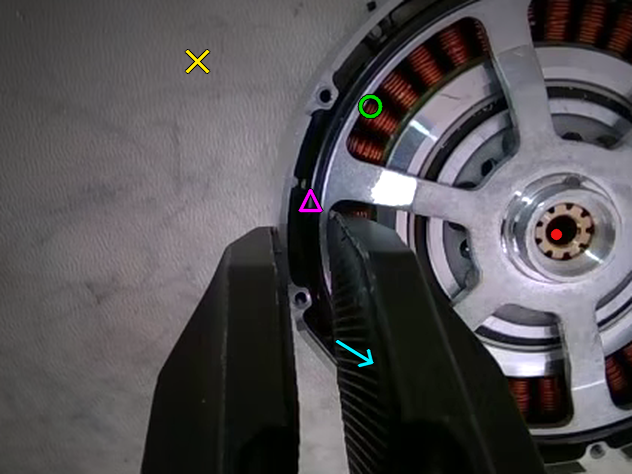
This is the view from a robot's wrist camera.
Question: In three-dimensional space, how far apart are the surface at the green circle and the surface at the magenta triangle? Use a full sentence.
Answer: The Euclidean distance from the surface at the green circle to the surface at the magenta triangle measures 21 mm.

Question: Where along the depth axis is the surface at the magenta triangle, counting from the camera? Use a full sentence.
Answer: The range from the camera to the surface at the magenta triangle is 112 mm.

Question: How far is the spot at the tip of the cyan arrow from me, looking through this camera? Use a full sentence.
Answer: The camera sees the spot at the tip of the cyan arrow at a depth of 69 mm.

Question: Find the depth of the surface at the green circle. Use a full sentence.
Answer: In this image, the depth of the surface at the green circle is roughly 111 mm.

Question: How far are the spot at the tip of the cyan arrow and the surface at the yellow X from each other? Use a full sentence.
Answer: The surface at the yellow X lies at a distance from the spot at the tip of the cyan arrow of about 78 mm.

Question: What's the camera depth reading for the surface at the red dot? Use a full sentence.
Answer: Looking through the camera, the surface at the red dot is about 114 mm away.

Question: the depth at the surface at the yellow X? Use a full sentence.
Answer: The estimated depth of the surface at the yellow X from the camera is 120 mm.

